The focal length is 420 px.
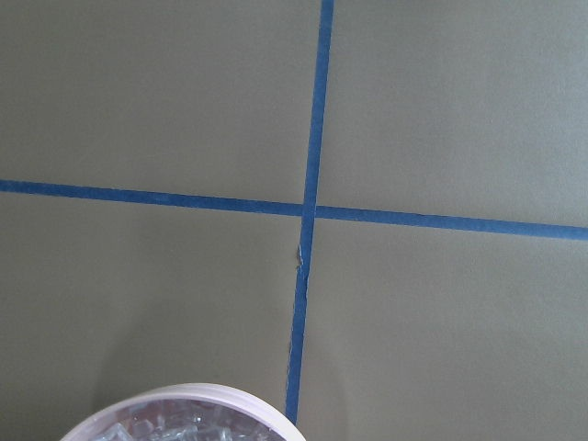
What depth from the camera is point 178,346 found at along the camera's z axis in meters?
0.35

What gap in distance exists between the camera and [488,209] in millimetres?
339

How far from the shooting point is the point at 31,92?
35.9 cm

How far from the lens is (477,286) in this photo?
1.110 feet

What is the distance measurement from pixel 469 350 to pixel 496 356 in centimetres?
2.1

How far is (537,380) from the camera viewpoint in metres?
0.33

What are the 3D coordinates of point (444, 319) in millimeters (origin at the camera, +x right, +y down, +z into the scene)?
(119, 80, 339)

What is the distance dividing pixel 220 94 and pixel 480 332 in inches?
11.21

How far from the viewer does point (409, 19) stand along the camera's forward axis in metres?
0.35

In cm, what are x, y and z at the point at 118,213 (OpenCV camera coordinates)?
(-14.6, -0.4, 35.2)

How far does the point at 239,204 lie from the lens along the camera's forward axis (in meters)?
0.35

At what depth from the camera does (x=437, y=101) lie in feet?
1.12

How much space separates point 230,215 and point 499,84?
242 millimetres

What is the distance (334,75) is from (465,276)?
193mm

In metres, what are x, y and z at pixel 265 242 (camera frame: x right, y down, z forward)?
(-0.024, 0.019, 0.346)

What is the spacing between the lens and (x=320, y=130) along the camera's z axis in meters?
0.35

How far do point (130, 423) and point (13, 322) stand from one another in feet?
0.48

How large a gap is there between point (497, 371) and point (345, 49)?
28.6 cm
